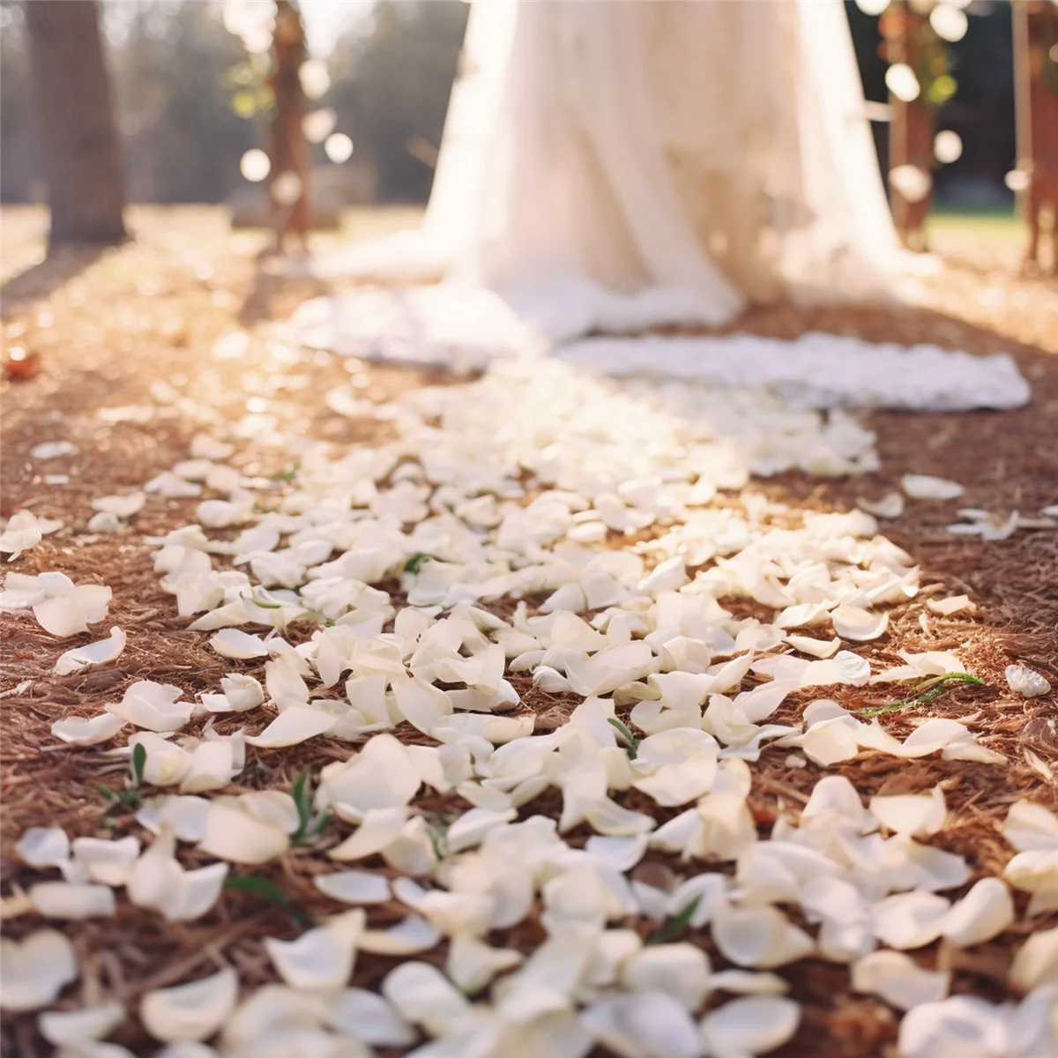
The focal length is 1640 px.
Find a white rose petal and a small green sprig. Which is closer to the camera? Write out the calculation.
White rose petal: pixel (319, 953), depth ≈ 83.3 cm
Small green sprig: pixel (921, 694), depth ≈ 109.4 cm
Compare the depths: 83.3 < 109.4
Closer: white rose petal
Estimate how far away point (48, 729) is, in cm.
102.2
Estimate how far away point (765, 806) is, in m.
0.958
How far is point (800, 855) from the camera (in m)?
0.894
